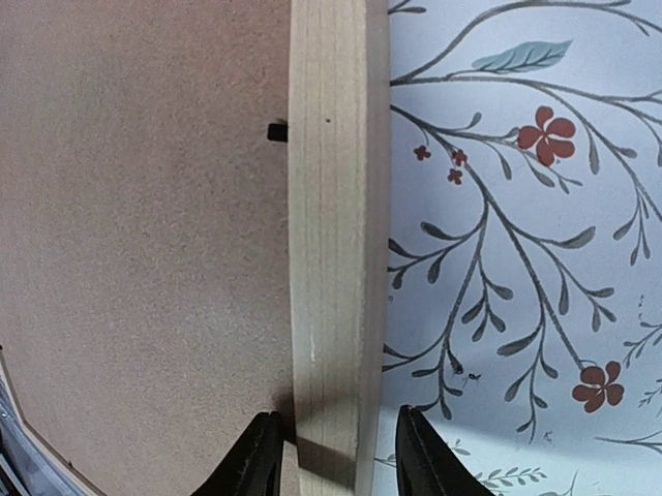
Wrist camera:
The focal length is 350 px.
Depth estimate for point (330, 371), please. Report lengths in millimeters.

Looks like 82 mm.

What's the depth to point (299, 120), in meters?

That's 0.073 m.

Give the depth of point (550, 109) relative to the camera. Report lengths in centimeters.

7.5 cm or so.

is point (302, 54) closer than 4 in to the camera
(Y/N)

Y

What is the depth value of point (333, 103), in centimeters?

Its depth is about 7.0 cm.

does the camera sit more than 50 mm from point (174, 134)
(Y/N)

Y

